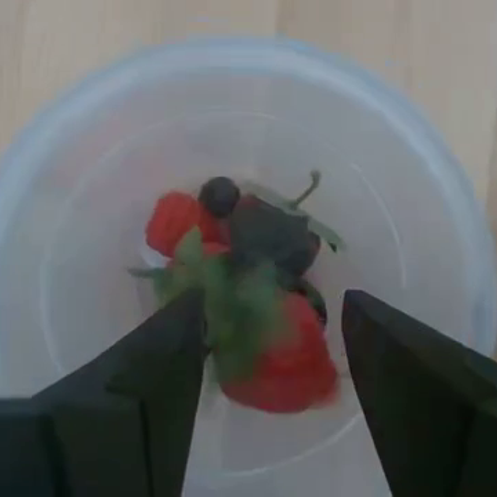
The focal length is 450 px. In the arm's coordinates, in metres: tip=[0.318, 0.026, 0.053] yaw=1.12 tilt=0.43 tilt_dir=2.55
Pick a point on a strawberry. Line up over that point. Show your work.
Strawberry: pixel (290, 385)
Where the gripper would land: (274, 322)
Gap right in the image ≈ 0.002 m
Gap up in the image ≈ -0.013 m
Image right, in the arm's axes = (cos(yaw), sin(yaw)) = (cos(1.12), sin(1.12)) = (0.436, 0.900)
Image up, in the arm's axes = (-sin(yaw), cos(yaw)) = (-0.900, 0.436)
Move = gap right × image right + gap up × image up = 0.002 × (0.436, 0.900) + (-0.013) × (-0.900, 0.436) = (0.013, -0.004) m
Target = tip + move = (0.318, 0.026) + (0.013, -0.004) = (0.331, 0.022) m
Distance to move = √(0.013² + (-0.004)²) = 0.014 m
Lined up before the move (within 0.02 m)? 0.014 < 0.02, so yes
